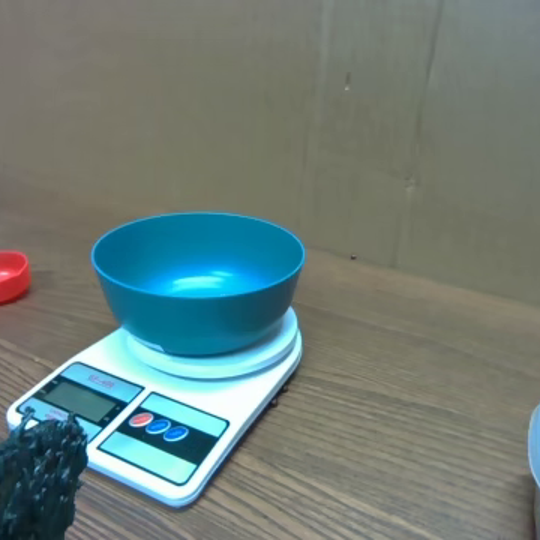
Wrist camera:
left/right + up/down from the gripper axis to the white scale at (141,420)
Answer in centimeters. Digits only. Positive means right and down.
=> [-12.5, 16.0]
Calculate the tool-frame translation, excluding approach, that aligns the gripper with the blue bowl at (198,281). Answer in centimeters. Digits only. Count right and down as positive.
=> [-12.0, 13.0]
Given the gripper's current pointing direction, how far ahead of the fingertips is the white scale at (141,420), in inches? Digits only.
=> 7.2
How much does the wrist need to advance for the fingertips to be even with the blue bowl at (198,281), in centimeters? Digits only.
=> 33.9
